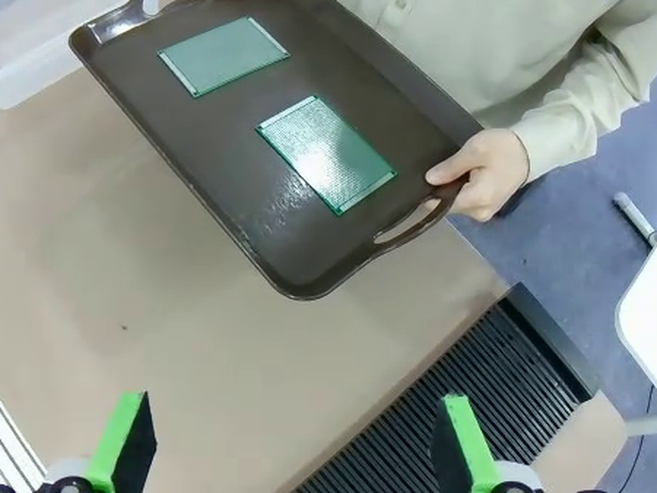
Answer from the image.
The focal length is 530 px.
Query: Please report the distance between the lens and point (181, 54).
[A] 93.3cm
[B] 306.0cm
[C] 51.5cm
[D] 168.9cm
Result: [C]
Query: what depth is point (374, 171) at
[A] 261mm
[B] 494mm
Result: [B]
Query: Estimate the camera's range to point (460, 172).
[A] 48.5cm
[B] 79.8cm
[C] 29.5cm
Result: [A]
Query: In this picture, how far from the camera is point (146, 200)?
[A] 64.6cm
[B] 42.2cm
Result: [A]
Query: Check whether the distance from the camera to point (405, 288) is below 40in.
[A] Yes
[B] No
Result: [A]
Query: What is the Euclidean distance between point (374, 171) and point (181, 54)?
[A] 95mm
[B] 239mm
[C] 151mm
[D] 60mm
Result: [B]
